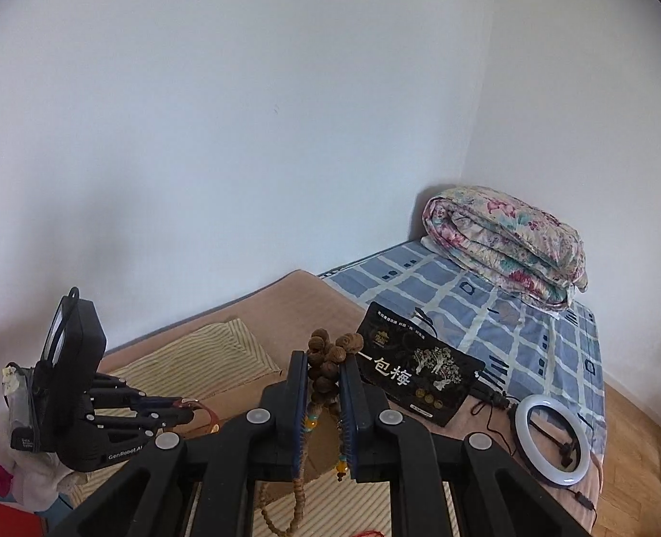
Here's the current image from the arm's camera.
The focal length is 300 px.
Give the depth of the spot at pixel <351, 33> relative to the camera. I need it in cm. Reply in plain English.
It's roughly 53.8 centimetres from the lens.
How far away does the spot at pixel <297, 268> sit from the point where this was shot? I need it in cm. Reply in plain English.
It's roughly 81.1 centimetres from the lens.
For this image, determine the depth of the spot at pixel <146, 184>. I need it in cm. Reply in plain English.
The spot at pixel <146, 184> sits about 40.5 centimetres away.
